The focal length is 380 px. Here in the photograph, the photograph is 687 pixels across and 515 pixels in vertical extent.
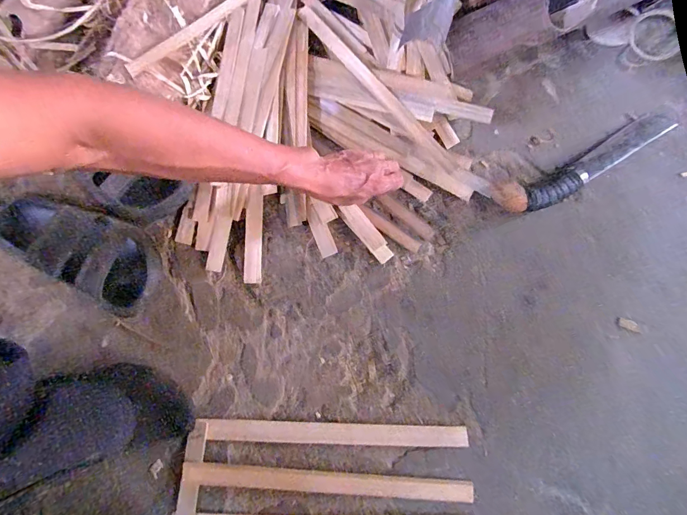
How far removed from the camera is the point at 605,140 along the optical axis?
0.588 metres

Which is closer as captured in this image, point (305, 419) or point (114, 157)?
point (114, 157)

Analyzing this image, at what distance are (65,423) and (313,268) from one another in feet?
1.103

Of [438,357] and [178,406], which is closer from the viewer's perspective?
[178,406]

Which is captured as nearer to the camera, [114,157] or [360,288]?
[114,157]

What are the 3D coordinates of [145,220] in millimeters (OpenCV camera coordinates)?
(-269, -51, 505)

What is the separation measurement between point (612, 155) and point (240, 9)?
595 millimetres

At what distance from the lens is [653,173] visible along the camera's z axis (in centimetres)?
58.0

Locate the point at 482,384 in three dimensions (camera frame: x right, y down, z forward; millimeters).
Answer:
(182, 167, 503)

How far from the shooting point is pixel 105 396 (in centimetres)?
43.3

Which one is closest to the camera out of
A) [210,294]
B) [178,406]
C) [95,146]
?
[95,146]

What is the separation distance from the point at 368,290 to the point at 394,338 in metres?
0.073

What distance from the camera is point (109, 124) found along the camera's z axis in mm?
278

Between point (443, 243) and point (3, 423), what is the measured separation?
560 millimetres

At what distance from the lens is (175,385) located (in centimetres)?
46.1

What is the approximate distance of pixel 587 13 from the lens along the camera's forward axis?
1.783ft

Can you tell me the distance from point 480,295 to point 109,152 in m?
0.470

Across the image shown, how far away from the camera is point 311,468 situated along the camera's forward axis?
449 mm

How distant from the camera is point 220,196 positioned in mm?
517

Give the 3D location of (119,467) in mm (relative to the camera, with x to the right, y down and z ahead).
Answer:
(-256, 240, 420)

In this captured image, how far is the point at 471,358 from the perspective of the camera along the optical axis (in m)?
0.512

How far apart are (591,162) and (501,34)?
0.746ft

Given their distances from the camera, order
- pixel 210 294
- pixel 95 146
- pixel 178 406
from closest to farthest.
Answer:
pixel 95 146
pixel 178 406
pixel 210 294
